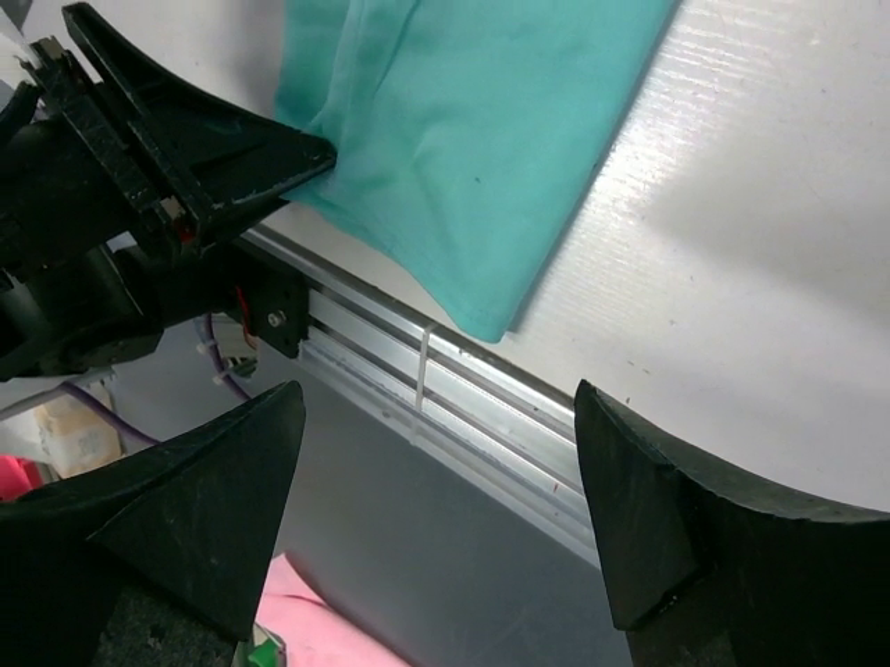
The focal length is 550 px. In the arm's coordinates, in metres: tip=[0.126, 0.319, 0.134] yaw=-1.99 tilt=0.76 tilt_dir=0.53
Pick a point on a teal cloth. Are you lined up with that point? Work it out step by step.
Teal cloth: at (470, 114)
Going straight down, the gripper lands at: (621, 272)
Gap right in the image ≈ -0.078 m
Gap up in the image ≈ 0.060 m
Image right, in the arm's axes = (cos(yaw), sin(yaw)) = (cos(-1.99), sin(-1.99)) = (-0.407, -0.913)
Image up, in the arm's axes = (-sin(yaw), cos(yaw)) = (0.913, -0.407)
Move = gap right * image right + gap up * image up = -0.078 * (-0.407, -0.913) + 0.060 * (0.913, -0.407) = (0.087, 0.047) m
New position = tip + move = (0.126, 0.319) + (0.087, 0.047) = (0.213, 0.366) m
Distance to move = sqrt(0.087^2 + 0.047^2) = 0.099 m
Lined up (within 0.02 m)? 0.099 >= 0.02, so no
